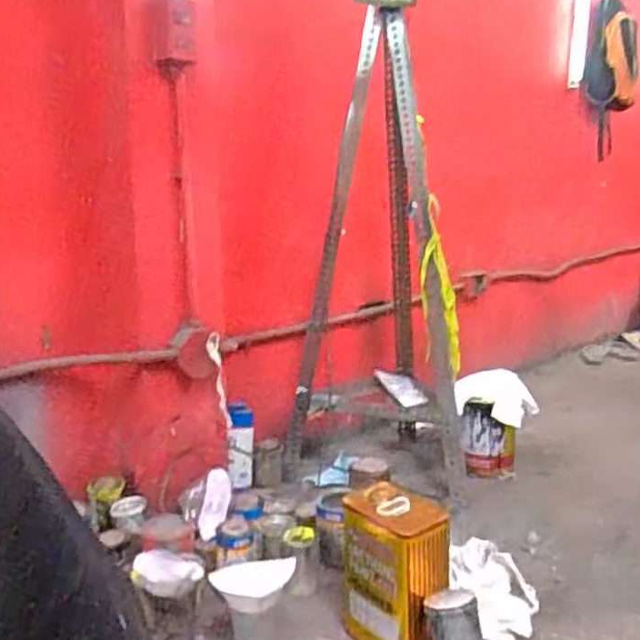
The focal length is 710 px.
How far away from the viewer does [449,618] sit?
3.391 ft

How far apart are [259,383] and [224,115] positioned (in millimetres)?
780

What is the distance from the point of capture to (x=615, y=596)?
1313mm

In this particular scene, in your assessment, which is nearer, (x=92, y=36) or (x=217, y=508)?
(x=92, y=36)

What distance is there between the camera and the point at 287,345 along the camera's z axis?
1812 mm

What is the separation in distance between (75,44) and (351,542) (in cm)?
96.9

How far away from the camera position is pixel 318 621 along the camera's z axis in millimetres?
1260

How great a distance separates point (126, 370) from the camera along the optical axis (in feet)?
4.663

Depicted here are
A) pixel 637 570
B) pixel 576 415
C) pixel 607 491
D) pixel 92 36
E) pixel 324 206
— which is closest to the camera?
pixel 92 36

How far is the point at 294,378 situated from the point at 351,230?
46.2cm

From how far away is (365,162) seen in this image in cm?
182.1

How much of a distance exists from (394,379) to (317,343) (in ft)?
1.064

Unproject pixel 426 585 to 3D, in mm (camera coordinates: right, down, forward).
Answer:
(168, 416, 1123)

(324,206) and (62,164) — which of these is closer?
(62,164)

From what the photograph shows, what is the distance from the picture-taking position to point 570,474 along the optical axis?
186.8 cm

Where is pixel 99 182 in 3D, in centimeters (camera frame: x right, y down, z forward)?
(-42.9, -26.9, 138.3)

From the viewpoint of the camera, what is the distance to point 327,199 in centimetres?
193.9

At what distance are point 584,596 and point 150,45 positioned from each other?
1.302m

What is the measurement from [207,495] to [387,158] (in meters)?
0.920

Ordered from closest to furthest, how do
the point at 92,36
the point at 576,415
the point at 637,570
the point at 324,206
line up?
the point at 92,36 < the point at 637,570 < the point at 324,206 < the point at 576,415

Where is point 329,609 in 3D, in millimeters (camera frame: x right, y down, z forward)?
(18, 521, 1296)

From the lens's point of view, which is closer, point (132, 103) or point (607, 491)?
point (132, 103)

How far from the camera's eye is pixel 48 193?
1.368 metres
